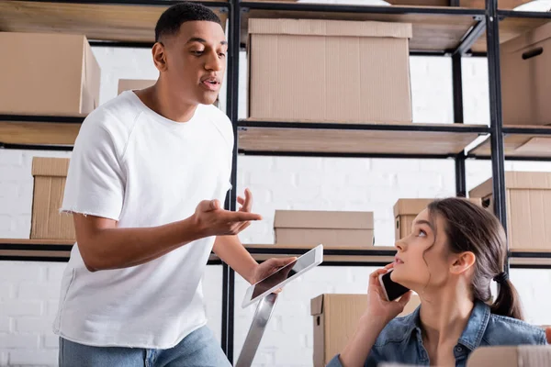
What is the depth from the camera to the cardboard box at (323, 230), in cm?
243.4
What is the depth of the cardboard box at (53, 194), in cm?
232.0
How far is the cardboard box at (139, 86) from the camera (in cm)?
240.4
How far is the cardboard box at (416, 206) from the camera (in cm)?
244.7
